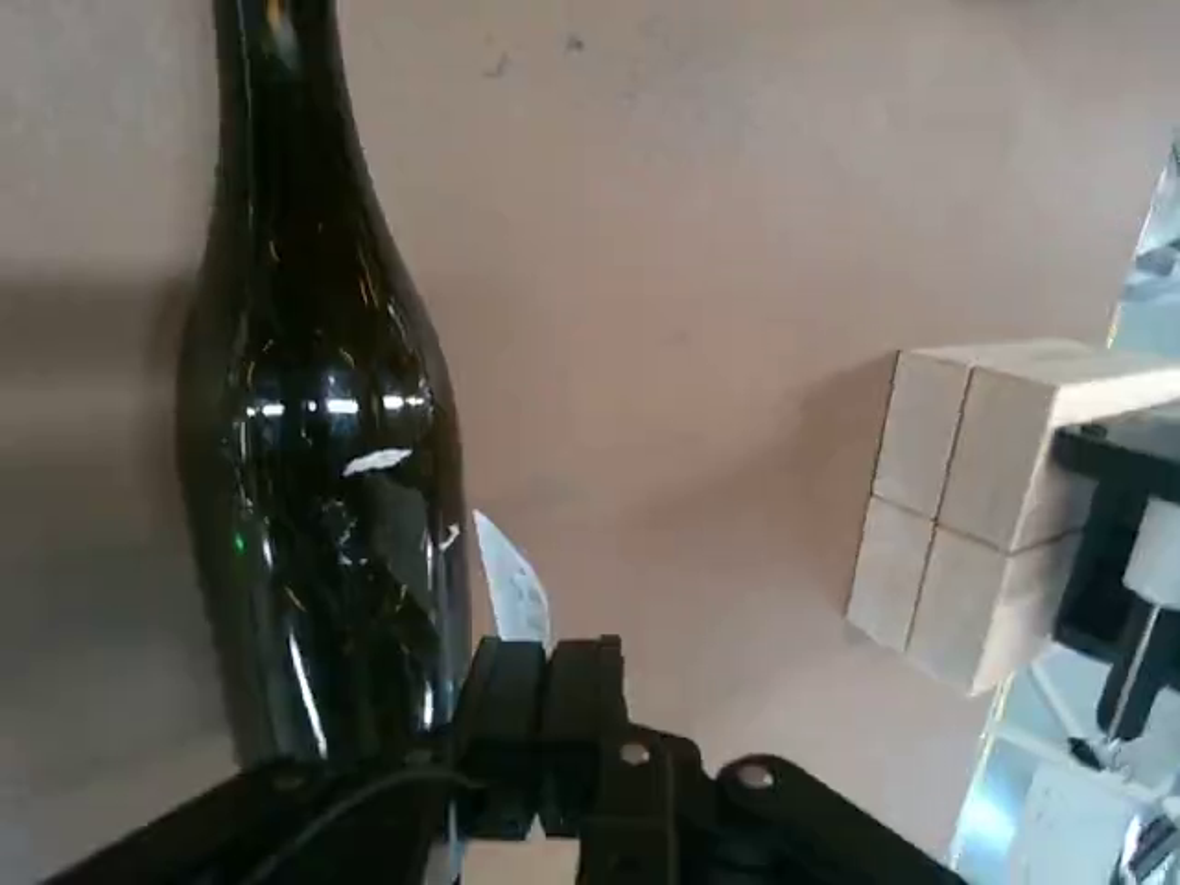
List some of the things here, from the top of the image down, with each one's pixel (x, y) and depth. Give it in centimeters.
1. wooden block: [930, 386], 43.6 cm
2. dark glass bottle: [319, 452], 19.4 cm
3. wooden block: [1003, 491], 40.3 cm
4. wooden block: [895, 544], 46.9 cm
5. wooden block: [983, 613], 42.2 cm

